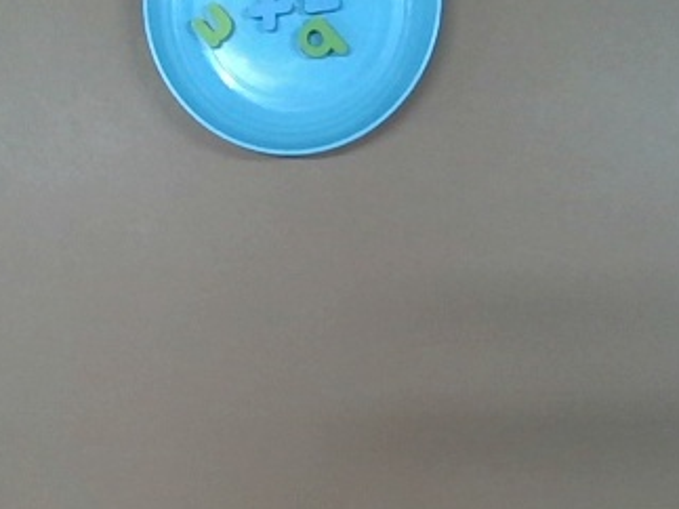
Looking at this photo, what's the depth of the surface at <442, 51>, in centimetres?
60.1
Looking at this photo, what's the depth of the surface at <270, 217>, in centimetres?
60.0
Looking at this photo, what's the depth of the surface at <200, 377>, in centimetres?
60.5
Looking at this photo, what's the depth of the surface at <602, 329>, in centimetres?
62.2
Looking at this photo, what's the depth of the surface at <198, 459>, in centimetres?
60.9
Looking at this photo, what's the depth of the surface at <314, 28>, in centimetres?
58.5
